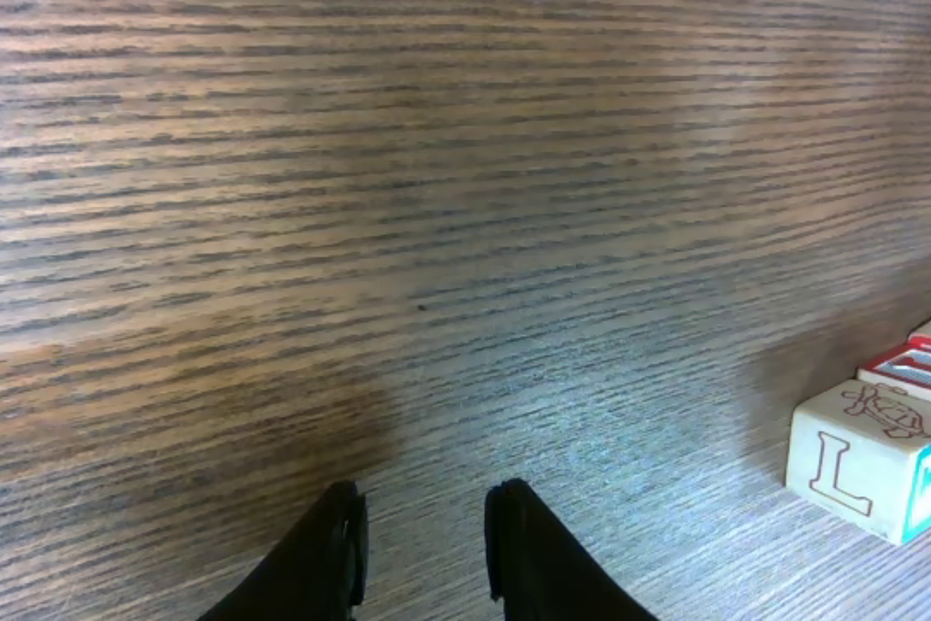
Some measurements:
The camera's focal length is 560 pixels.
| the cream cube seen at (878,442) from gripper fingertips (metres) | 0.127 |
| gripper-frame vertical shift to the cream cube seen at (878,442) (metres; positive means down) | 0.022 |
